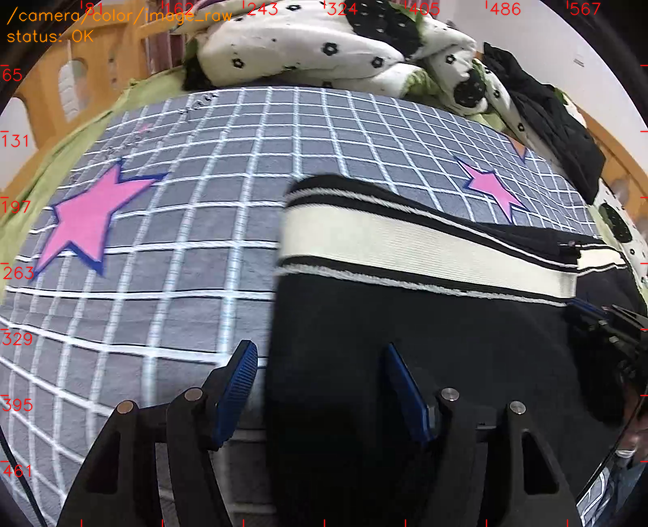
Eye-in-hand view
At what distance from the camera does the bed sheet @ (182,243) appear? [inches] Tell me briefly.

The bed sheet @ (182,243) sits about 6.1 in away.

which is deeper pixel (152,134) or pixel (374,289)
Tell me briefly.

Pixel (152,134) is the more distant one.

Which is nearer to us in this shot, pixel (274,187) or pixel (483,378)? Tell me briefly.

The closer one is pixel (483,378).

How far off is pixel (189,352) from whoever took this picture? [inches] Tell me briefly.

Roughly 4.6 in.

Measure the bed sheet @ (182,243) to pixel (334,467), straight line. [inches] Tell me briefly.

Estimated: 6.4 in.

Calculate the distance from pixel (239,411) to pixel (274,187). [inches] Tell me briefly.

Close to 6.6 in.

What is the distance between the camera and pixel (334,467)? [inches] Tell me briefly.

3.4 in from the camera.

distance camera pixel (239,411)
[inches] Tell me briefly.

Around 3.3 in.

